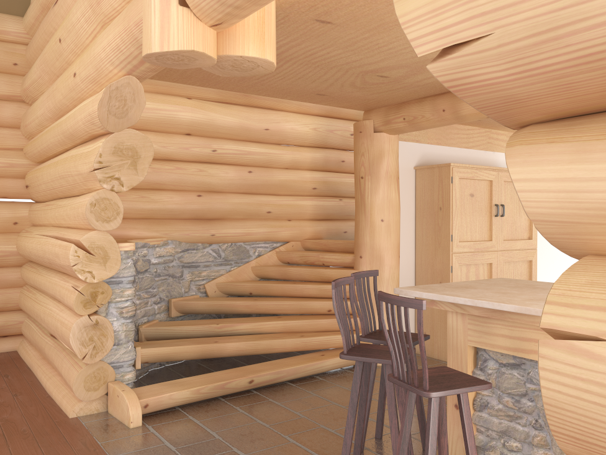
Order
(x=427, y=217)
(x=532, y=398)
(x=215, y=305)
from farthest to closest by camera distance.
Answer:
(x=427, y=217) → (x=215, y=305) → (x=532, y=398)

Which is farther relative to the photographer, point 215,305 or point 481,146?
point 481,146

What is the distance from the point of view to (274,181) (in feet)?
23.9

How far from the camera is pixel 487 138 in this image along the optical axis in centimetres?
795

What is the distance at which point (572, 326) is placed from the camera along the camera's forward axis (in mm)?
1091

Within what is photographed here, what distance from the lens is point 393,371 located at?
3.03 metres

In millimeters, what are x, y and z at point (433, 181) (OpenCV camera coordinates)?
(1620, -576, 6866)

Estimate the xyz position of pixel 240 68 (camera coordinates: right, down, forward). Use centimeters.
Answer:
(-38, -97, 336)

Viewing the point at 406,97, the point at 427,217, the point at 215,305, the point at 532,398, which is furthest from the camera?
the point at 427,217

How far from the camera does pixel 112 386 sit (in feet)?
15.8

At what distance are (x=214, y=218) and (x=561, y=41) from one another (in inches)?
238

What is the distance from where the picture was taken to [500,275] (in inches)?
283

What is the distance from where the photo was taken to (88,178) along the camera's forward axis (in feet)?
15.7

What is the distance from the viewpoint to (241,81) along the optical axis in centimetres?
524

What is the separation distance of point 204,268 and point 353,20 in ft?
13.4

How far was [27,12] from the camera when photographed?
270 inches

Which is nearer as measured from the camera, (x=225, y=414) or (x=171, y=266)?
(x=225, y=414)

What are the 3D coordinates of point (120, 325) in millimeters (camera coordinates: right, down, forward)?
(-1669, 895, 5035)

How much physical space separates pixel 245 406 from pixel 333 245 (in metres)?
2.72

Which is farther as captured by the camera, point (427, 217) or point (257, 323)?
point (427, 217)

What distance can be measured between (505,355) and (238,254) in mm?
4423

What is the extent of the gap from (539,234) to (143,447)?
6910mm

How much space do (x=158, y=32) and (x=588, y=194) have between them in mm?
2383
